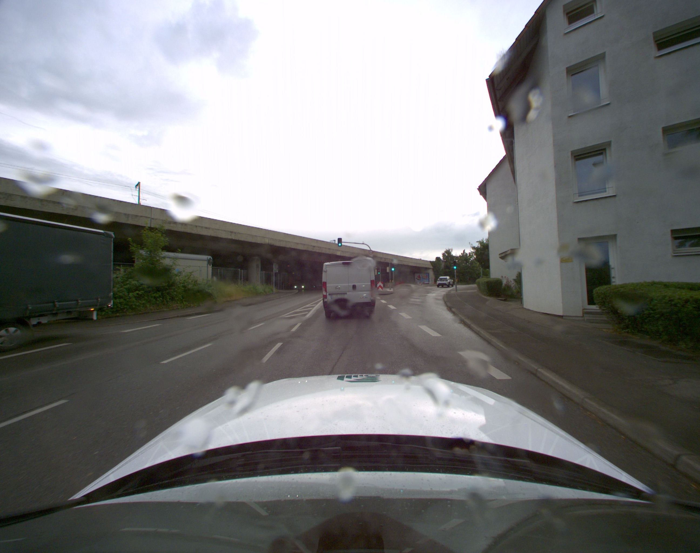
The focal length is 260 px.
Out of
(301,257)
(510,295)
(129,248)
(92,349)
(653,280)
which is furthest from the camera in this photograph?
(301,257)

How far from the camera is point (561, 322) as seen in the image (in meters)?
7.27

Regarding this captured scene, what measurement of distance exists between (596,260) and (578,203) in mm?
3946

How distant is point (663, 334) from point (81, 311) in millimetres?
14988

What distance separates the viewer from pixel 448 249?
250ft

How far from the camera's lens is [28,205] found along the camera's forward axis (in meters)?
17.3

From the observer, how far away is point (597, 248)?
10.0 meters

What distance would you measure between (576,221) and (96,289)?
15.2m

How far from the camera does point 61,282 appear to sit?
731 cm

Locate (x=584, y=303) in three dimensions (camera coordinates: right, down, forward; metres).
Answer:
(7.09, 0.87, 8.10)

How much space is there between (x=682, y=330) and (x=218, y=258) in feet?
134

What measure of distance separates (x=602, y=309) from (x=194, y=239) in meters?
31.2

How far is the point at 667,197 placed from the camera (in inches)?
275

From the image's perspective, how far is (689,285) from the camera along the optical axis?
5421 millimetres

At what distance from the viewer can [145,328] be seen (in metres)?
9.03

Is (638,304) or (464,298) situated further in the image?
(464,298)

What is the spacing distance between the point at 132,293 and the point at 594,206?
62.5 feet

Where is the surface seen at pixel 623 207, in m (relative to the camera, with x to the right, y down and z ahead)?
(7.70, -1.91, 7.51)

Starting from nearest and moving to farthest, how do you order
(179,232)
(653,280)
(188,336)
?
(653,280), (188,336), (179,232)

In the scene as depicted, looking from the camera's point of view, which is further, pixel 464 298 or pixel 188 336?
pixel 464 298

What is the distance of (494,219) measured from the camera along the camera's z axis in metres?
22.2

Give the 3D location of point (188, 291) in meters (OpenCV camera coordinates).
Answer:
(-9.53, 0.95, 14.99)

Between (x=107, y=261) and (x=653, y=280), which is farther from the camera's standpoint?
(x=107, y=261)
